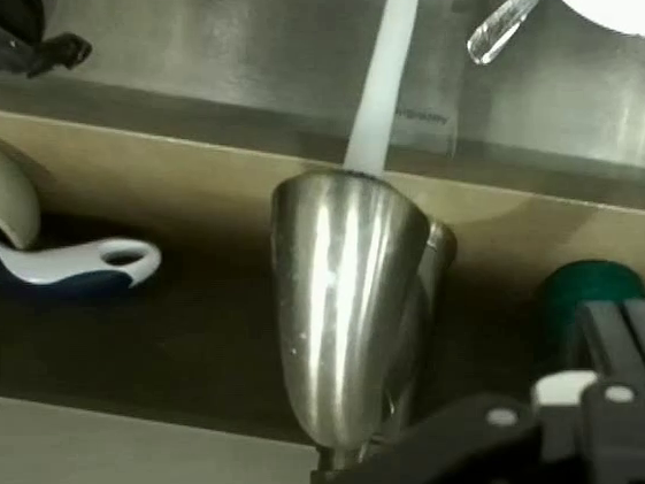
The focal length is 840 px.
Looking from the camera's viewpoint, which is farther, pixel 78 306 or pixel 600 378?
pixel 78 306

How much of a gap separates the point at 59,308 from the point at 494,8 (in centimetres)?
34.2

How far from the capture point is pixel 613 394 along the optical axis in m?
0.123

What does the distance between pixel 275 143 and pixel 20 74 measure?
13.2 cm

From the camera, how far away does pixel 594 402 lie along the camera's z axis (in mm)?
120

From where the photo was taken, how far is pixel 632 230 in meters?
0.456

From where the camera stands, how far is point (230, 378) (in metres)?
0.554

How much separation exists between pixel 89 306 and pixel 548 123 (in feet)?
1.048

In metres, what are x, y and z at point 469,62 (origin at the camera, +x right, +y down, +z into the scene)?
(0.092, -0.112, 0.525)

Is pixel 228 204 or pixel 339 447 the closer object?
pixel 339 447

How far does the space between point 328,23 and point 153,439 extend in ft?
0.948

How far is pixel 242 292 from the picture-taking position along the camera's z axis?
0.578 meters

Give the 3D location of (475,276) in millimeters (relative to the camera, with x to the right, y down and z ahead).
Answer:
(98, 22, 532)

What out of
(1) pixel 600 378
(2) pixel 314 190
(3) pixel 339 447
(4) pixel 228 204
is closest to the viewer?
(1) pixel 600 378

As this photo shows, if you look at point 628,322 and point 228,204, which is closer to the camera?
point 628,322

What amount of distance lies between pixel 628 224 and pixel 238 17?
0.927 ft

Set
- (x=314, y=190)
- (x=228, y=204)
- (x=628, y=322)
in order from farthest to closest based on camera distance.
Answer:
(x=228, y=204), (x=314, y=190), (x=628, y=322)

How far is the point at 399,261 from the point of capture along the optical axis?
0.872 ft

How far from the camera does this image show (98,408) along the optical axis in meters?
0.566

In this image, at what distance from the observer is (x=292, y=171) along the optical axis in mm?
485

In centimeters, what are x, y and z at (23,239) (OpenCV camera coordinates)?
(-17.8, 0.0, 55.4)

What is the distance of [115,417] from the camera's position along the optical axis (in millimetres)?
568

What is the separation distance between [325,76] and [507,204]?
149 millimetres
